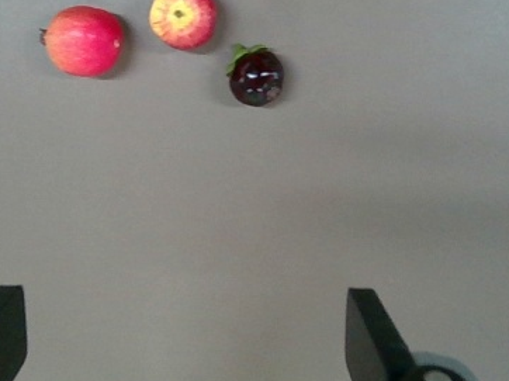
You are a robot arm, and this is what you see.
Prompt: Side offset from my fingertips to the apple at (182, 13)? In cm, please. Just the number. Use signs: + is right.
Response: -2.8

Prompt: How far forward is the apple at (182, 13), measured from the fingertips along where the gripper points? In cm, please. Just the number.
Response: 39.9

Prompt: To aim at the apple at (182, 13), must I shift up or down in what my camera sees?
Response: up

